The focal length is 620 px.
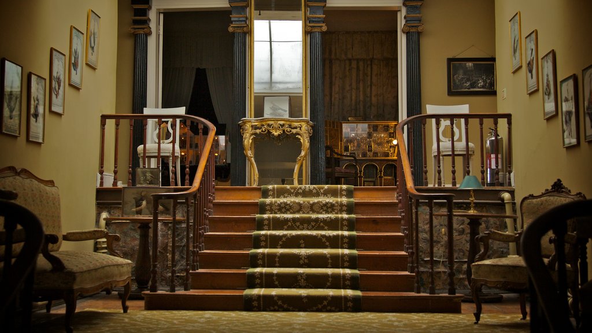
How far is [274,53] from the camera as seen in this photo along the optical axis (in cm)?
905

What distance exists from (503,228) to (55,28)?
5078 mm

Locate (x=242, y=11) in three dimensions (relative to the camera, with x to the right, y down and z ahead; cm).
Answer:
(-79, -230, 927)

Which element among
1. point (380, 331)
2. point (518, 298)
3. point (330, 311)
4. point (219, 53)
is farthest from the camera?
point (219, 53)

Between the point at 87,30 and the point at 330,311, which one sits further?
the point at 87,30

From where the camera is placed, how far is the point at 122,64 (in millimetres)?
9422

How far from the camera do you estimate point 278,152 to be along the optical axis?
8.95m

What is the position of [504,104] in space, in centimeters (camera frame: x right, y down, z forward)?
(249, -74, 746)

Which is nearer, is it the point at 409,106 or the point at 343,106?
the point at 409,106

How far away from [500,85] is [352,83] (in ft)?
20.2

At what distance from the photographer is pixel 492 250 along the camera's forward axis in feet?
22.6

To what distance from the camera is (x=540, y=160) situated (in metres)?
6.09

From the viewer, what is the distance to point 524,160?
657 centimetres

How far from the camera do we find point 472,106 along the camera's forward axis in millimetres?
9172

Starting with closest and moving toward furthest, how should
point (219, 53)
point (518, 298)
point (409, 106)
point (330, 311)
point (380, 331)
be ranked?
point (380, 331), point (330, 311), point (518, 298), point (409, 106), point (219, 53)

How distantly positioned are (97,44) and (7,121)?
7.55 feet

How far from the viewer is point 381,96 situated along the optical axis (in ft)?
44.3

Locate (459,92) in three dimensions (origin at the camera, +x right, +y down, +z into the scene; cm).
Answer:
(241, -109, 917)

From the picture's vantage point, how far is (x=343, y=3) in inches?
373

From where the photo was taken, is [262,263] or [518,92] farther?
[518,92]

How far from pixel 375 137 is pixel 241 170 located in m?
4.34

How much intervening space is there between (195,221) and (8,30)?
7.37 feet

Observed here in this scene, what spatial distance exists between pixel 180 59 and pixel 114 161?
18.7ft
